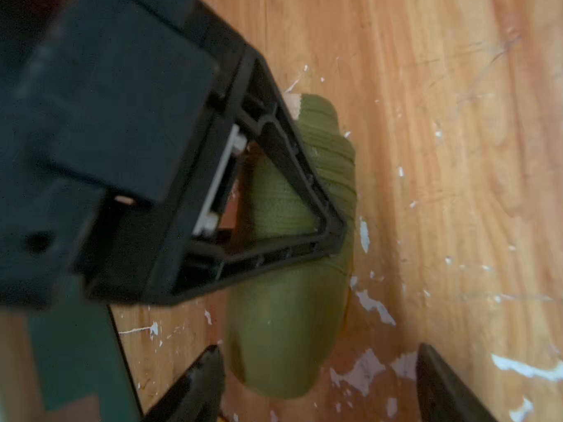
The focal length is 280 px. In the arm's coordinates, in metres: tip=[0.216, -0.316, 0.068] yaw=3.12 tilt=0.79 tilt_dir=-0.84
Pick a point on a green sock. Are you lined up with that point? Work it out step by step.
Green sock: at (290, 305)
Spot straight below the gripper: (372, 318)
Offset right in the image ≈ -0.013 m
Offset up in the image ≈ 0.015 m
Image right, in the arm's axes = (cos(yaw), sin(yaw)) = (cos(3.12), sin(3.12)) = (-1.000, 0.022)
Image up, in the arm's axes = (-sin(yaw), cos(yaw)) = (-0.022, -1.000)
Move = offset right × image right + offset up × image up = -0.013 × (-1.000, 0.022) + 0.015 × (-0.022, -1.000) = (0.013, -0.015) m
Target = tip + move = (0.216, -0.316) + (0.013, -0.015) = (0.229, -0.331) m
Distance to move = √(0.013² + (-0.015)²) = 0.01985 m
Lined up (within 0.02 m)? 0.01985 < 0.02, so yes
